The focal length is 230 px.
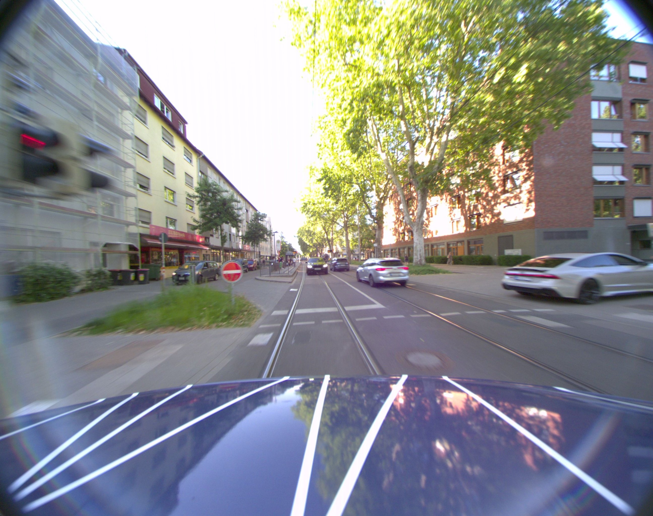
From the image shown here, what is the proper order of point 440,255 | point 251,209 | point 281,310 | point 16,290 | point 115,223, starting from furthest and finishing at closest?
point 251,209 > point 440,255 > point 115,223 > point 16,290 > point 281,310

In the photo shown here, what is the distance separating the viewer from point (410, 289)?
10911mm

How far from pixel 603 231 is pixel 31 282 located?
3908cm

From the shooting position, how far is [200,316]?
21.3ft

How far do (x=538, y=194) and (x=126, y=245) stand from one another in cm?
3252

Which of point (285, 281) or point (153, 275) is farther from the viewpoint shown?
point (153, 275)

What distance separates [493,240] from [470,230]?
3792 mm

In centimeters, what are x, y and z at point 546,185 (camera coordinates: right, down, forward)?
(1934, -664, 2030)

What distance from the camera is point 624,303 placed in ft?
22.6

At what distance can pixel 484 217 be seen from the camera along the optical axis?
25.8m

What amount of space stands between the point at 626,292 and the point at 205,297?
41.5 feet

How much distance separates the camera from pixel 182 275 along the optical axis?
596 inches

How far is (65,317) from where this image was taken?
7463 mm

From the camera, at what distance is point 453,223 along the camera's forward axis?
103 ft

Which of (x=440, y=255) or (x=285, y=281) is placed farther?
(x=440, y=255)

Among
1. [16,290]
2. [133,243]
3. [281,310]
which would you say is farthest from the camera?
[133,243]

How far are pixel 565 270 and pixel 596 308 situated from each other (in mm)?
1289

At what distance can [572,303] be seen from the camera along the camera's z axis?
6317mm

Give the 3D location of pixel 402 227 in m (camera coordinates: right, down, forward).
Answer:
(15.35, -6.72, 47.21)

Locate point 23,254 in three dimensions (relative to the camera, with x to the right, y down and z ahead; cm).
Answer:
(-1367, -25, 1031)

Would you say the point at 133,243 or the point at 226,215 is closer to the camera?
the point at 133,243

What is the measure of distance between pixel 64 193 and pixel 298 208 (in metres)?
61.8

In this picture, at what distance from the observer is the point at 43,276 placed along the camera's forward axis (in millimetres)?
9574
